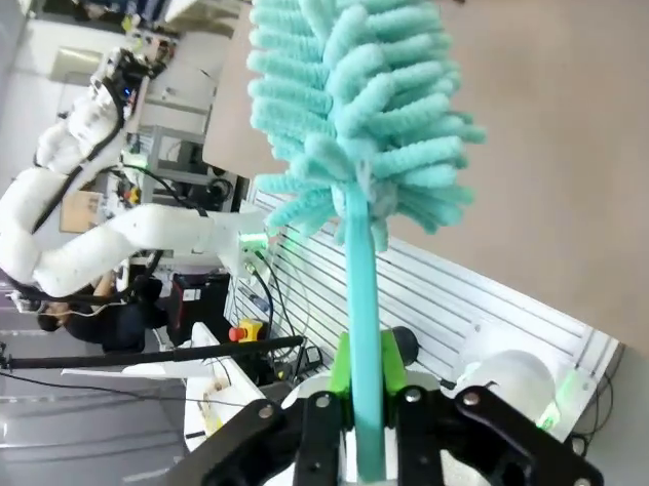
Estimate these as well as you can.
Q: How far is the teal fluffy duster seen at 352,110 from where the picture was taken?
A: 128 mm
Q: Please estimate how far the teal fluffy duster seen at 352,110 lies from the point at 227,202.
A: 2440 mm
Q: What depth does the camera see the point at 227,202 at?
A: 2464 mm
